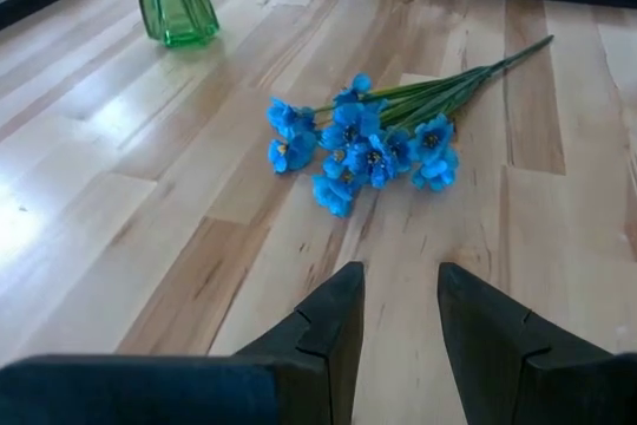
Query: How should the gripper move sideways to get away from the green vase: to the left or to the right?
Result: right
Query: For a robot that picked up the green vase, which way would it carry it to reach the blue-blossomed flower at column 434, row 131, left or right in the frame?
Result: right
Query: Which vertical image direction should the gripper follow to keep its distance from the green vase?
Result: down
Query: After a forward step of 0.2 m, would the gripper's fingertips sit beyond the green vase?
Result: no
